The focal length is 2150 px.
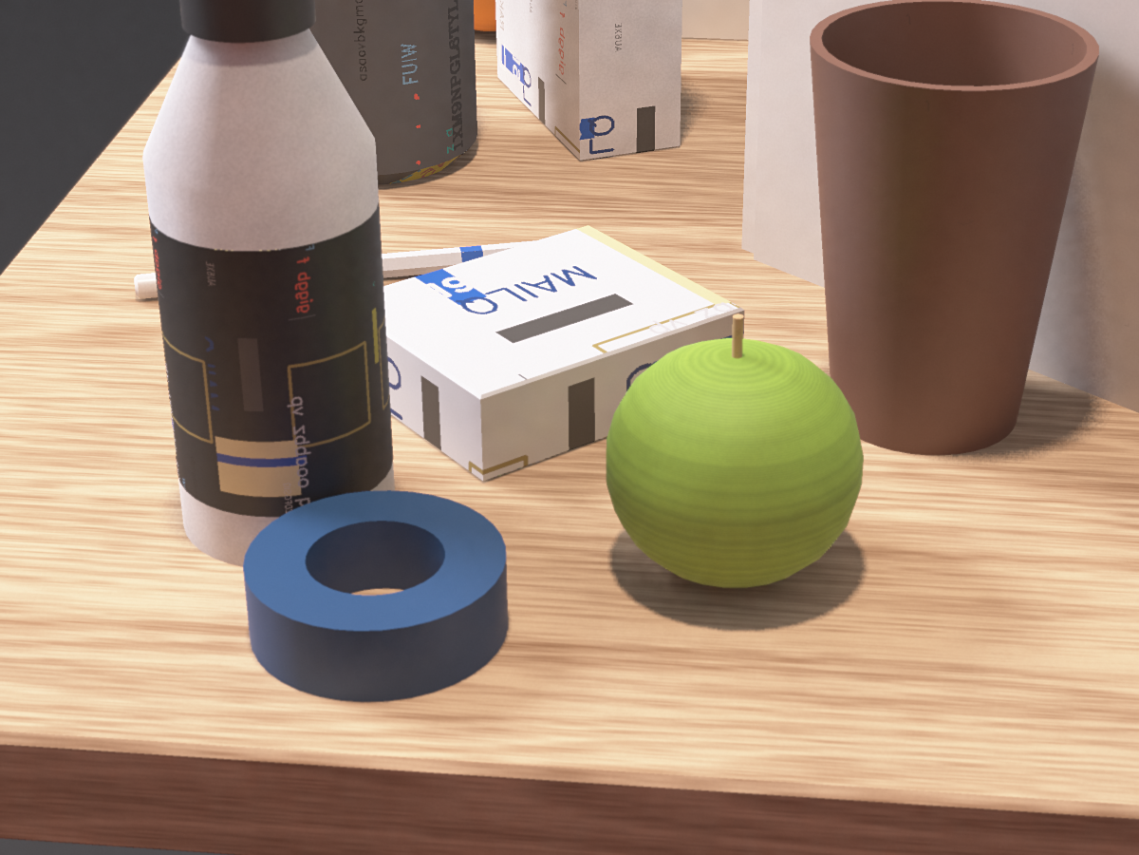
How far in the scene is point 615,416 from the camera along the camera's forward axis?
0.507m

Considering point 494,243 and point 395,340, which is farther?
point 494,243

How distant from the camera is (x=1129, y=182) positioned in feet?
1.859

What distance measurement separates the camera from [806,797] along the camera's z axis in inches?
17.66

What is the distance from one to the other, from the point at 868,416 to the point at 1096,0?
122 mm

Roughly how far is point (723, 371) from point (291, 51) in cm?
12.1

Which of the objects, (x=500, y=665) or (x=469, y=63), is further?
(x=469, y=63)

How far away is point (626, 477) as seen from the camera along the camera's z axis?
496mm

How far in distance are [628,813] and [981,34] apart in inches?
9.41

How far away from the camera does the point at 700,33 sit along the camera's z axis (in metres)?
0.869

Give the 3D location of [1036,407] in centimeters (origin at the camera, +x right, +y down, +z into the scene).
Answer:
(12.9, -0.6, 59.4)

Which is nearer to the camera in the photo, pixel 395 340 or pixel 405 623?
pixel 405 623

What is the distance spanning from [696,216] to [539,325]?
5.71 inches

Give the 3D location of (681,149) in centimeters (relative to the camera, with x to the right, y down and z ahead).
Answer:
(4.0, -9.9, 76.5)

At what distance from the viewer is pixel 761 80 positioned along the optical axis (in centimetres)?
65.2

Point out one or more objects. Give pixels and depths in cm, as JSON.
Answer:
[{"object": "cup", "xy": [942, 207], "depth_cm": 52.9}, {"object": "box", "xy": [535, 345], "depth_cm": 57.2}]

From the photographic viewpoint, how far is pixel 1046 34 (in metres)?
0.559

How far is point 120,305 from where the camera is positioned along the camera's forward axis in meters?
0.656
